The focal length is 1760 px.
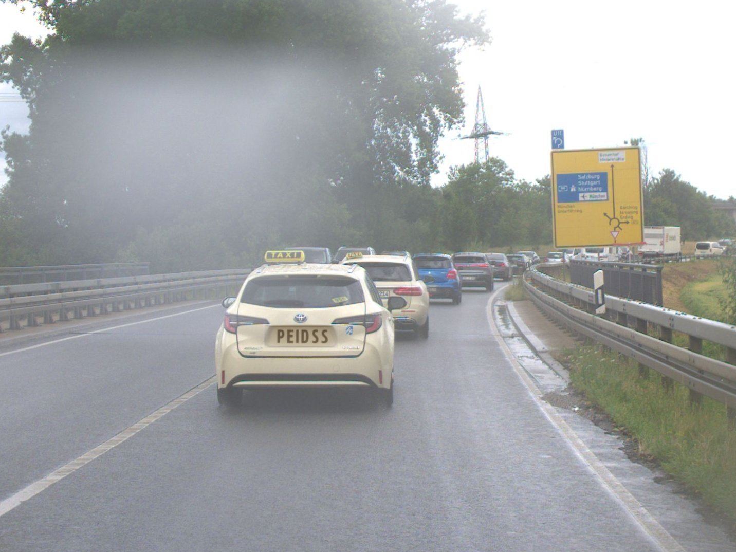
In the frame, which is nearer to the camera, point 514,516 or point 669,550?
point 669,550

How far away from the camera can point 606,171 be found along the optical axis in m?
80.0

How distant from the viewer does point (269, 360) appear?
54.3 ft

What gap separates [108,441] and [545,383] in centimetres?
794

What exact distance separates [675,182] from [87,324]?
49.0m

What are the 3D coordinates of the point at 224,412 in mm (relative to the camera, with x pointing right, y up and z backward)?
(-1377, -1304, -16941)

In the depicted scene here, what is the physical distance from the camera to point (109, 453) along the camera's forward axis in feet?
44.5

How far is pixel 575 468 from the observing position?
12922mm

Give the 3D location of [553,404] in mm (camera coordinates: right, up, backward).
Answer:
(1940, -1339, -18419)

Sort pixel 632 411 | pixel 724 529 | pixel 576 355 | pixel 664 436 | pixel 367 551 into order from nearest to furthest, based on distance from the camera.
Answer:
pixel 367 551 → pixel 724 529 → pixel 664 436 → pixel 632 411 → pixel 576 355

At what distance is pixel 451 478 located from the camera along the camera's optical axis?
12.3m

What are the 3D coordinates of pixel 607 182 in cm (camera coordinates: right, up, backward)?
(1087, 422, -8002)

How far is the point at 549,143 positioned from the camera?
262 ft

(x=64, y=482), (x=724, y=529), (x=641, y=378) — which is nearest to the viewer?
(x=724, y=529)

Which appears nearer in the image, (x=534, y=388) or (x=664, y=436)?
(x=664, y=436)

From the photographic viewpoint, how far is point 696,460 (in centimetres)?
1258

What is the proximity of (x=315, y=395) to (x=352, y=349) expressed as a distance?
640 millimetres

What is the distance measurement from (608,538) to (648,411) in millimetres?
6575

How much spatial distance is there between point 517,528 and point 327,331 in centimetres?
673

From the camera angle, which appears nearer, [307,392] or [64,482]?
[64,482]

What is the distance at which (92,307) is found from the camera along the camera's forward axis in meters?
37.9

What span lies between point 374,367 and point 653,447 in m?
3.33

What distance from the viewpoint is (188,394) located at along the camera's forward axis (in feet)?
63.2
